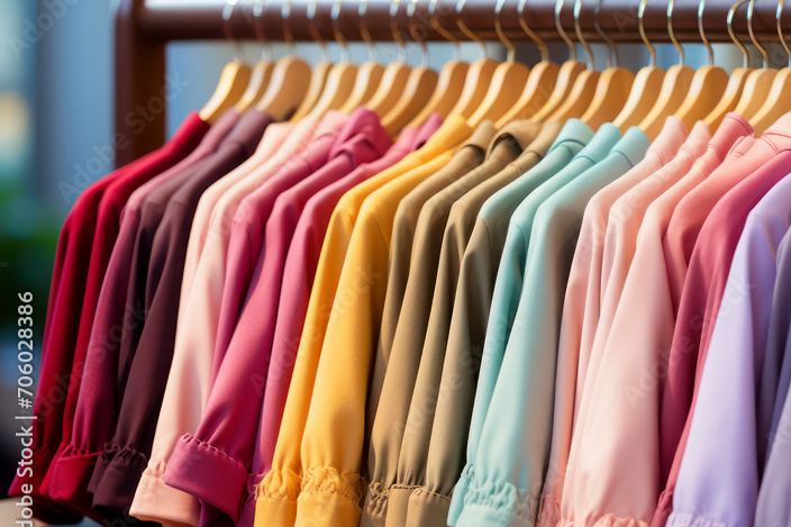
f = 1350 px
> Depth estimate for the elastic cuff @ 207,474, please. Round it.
4 ft
